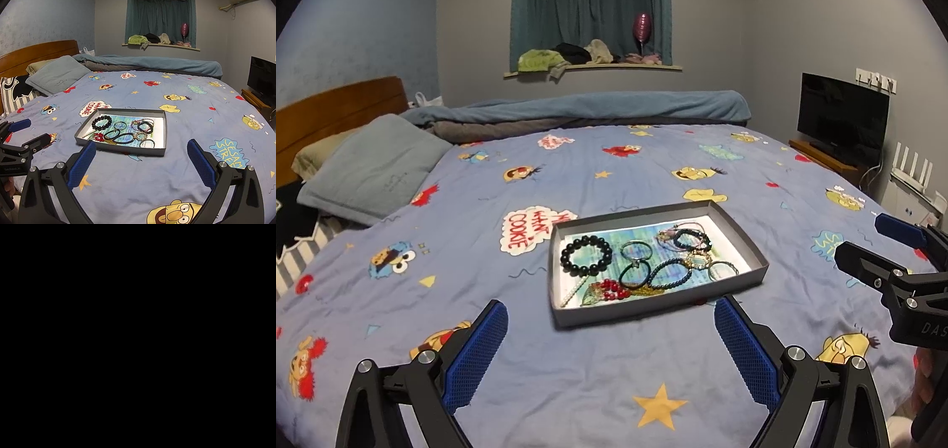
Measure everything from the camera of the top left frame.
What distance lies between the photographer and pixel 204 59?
74.58 inches

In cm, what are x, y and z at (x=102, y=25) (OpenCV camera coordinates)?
(-78.5, -189.4, 184.8)

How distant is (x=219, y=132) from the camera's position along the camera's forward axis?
1.123ft

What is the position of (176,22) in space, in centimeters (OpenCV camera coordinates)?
(93.4, -220.9, 205.0)

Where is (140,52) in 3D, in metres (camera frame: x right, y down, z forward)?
(0.055, -1.238, 2.122)

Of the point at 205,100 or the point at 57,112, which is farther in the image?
the point at 205,100

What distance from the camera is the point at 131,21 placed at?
1839mm

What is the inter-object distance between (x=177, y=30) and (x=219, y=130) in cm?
283.1

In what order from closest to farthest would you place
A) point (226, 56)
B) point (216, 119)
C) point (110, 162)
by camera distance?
point (110, 162) < point (216, 119) < point (226, 56)

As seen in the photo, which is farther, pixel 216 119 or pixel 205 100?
pixel 205 100

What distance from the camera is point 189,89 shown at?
71.5cm

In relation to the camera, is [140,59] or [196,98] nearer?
[196,98]

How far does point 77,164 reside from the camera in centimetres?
7.2

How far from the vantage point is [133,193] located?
202 mm

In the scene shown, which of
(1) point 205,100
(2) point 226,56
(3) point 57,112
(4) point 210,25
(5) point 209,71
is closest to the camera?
(3) point 57,112

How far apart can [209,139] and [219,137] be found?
5.3cm

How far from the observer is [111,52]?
2207 mm

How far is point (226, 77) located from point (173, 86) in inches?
75.40

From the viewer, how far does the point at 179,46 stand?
75.34 inches

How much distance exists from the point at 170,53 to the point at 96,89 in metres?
1.89

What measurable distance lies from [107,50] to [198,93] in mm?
2227

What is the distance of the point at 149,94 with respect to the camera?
66.5cm

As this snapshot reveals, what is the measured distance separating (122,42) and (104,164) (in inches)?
94.46
